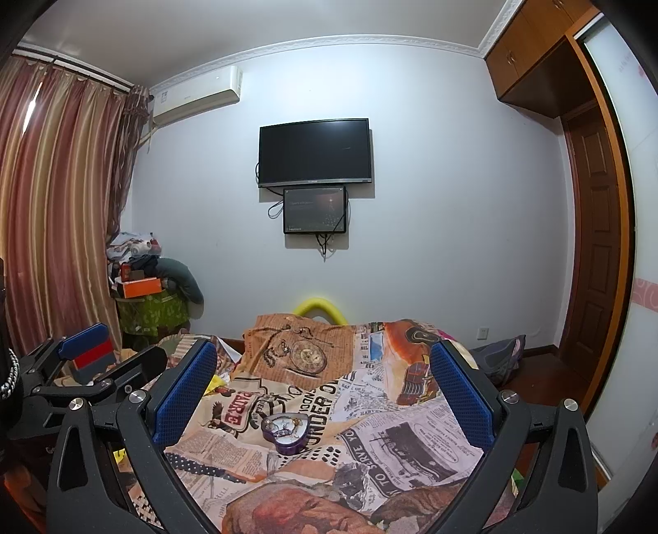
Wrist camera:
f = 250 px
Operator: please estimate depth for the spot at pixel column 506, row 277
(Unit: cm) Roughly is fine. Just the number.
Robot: 145
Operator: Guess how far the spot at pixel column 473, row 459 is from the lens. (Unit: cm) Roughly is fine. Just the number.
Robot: 28
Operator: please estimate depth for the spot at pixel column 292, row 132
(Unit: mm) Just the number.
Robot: 1465
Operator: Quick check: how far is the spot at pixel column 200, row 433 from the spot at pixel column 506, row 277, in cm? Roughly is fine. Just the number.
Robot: 192
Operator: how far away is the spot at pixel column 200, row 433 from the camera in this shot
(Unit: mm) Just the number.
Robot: 407
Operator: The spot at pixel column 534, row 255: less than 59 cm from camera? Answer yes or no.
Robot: no
